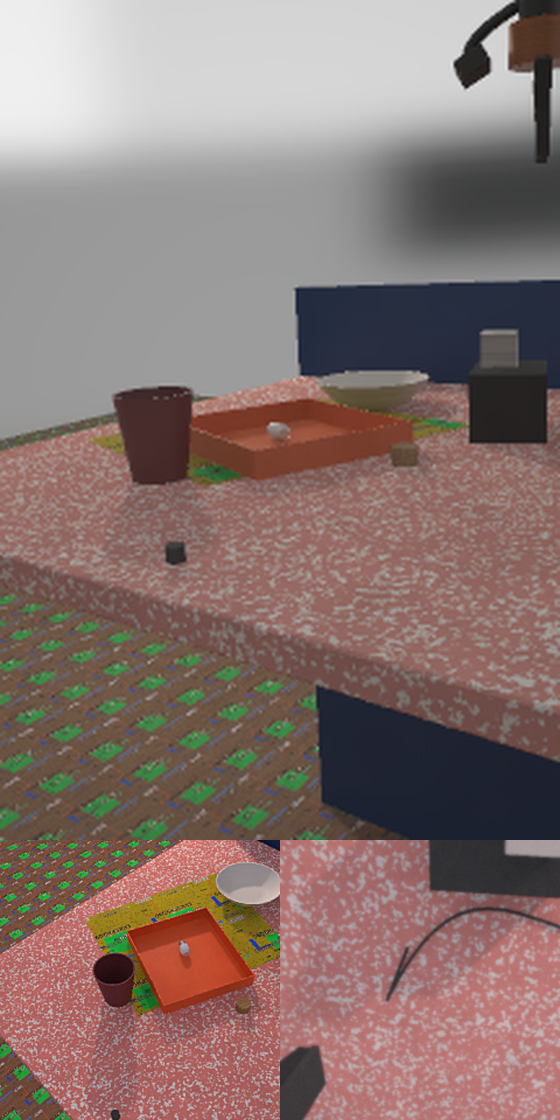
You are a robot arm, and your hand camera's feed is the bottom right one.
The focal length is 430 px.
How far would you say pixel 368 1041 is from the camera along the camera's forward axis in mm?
504

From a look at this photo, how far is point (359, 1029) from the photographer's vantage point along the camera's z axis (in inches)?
19.66

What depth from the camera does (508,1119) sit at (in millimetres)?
520

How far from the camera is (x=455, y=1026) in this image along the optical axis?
18.80 inches

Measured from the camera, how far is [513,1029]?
466mm
